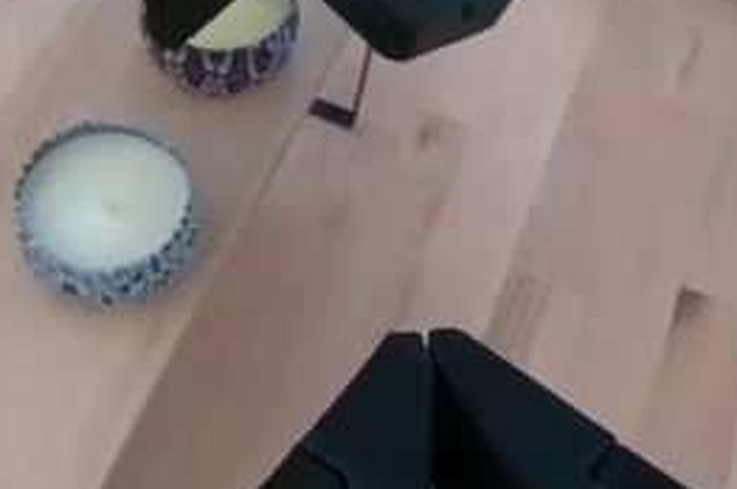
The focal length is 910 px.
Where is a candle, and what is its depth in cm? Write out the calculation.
Pixel: (105, 195)
Edges: (15, 213), (198, 213)
Size in pixels = 198 - 15 = 183 px
Actual size: about 6.0 cm
Depth = focal length * actual size / size in pixels = 910 * 6.0 / 183 = 29.8 cm
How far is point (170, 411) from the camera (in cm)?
45.6
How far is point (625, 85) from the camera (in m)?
0.590
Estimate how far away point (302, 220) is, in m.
0.517
